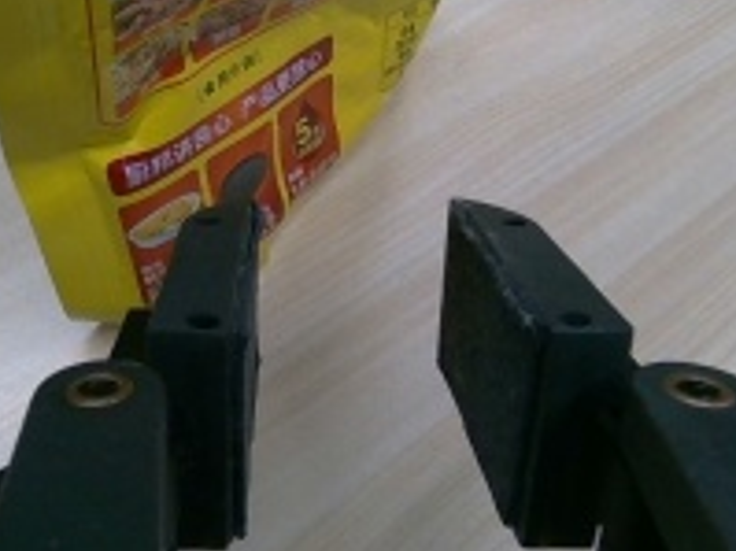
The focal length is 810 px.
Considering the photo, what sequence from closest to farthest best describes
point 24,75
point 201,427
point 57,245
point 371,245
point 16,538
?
point 16,538 → point 201,427 → point 24,75 → point 57,245 → point 371,245

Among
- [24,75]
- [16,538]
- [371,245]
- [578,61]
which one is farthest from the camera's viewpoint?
[578,61]

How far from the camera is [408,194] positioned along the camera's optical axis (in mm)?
198

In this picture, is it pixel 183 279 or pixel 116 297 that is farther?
pixel 116 297

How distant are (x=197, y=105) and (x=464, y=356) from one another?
62 millimetres

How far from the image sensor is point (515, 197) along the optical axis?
203mm

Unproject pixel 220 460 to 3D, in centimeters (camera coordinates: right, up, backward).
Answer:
(-1.5, -1.9, -8.2)

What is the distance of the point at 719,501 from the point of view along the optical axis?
0.207 feet

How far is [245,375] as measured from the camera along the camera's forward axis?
0.279 feet

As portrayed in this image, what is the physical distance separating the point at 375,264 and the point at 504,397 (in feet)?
0.321

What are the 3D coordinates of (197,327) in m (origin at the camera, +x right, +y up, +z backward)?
(-0.018, -0.005, -0.082)

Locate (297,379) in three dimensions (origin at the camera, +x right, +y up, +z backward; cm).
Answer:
(-1.5, -2.1, -16.6)

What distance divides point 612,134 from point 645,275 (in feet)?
0.147

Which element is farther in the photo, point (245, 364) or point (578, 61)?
point (578, 61)

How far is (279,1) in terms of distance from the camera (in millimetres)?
131

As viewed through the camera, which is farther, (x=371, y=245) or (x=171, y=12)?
(x=371, y=245)

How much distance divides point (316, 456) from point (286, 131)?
0.064m

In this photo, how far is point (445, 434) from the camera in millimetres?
165

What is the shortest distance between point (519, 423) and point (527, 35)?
0.178 m

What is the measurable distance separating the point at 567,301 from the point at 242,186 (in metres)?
0.082

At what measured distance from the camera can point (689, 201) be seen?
0.210 metres

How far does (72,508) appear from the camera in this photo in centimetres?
5.9

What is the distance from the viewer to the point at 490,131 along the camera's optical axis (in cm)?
21.4
